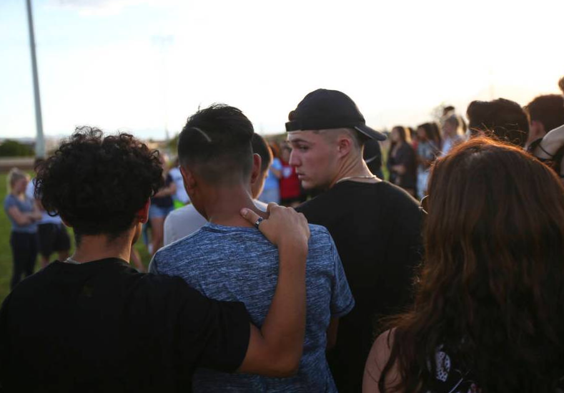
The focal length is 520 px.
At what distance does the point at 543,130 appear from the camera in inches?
130

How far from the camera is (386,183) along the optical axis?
245 cm

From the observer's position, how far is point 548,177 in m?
1.38

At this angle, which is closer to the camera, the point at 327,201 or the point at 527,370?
the point at 527,370

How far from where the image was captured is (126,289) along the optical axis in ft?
4.89

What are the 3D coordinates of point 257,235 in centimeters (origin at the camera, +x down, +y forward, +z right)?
(13, 167, -8)

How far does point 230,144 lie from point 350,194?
777 millimetres

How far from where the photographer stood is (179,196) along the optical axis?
25.4 feet

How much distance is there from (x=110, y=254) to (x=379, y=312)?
1236mm

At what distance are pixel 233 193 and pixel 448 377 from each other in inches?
34.3

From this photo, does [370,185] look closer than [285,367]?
No

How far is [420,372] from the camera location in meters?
1.31

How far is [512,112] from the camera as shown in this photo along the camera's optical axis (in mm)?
3007

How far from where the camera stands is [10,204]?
7.13 meters

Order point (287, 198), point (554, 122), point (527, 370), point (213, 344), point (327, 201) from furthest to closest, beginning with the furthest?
1. point (287, 198)
2. point (554, 122)
3. point (327, 201)
4. point (213, 344)
5. point (527, 370)

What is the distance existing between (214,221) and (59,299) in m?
0.52

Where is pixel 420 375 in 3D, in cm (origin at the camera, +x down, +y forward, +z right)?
(45, 131, 35)

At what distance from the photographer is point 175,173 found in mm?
8333

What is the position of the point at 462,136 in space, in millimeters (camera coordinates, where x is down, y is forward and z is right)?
(-905, 7822, 2711)

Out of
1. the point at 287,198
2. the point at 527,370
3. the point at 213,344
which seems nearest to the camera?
the point at 527,370

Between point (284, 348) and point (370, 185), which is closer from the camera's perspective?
point (284, 348)

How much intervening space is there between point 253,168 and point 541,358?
3.53 ft

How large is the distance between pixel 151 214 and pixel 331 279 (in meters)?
6.43
